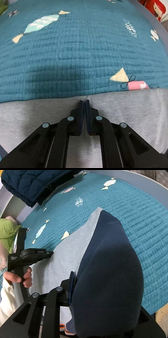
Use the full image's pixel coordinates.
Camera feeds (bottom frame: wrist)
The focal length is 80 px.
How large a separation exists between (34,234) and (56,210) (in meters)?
0.213

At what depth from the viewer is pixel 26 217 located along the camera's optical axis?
89.1 centimetres

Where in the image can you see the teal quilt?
(145, 221)

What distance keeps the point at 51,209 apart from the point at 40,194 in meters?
0.316

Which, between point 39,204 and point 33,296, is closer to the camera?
point 33,296

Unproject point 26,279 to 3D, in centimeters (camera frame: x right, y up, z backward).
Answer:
(-14.0, -6.3, -15.3)

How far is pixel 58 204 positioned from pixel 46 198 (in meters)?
0.459

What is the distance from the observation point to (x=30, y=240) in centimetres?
46.0

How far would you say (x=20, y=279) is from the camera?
0.437ft

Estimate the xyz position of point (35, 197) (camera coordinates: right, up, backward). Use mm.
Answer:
(-427, 516, -484)

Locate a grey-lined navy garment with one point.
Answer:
[106, 260]

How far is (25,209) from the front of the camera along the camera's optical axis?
2.562 feet

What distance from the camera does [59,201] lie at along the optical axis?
49.3 cm

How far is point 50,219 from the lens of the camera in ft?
1.335

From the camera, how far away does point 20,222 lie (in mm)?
899

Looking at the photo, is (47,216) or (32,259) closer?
(32,259)

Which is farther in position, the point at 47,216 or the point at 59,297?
the point at 47,216

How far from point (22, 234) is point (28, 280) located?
119 mm

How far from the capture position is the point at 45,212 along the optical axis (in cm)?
52.2
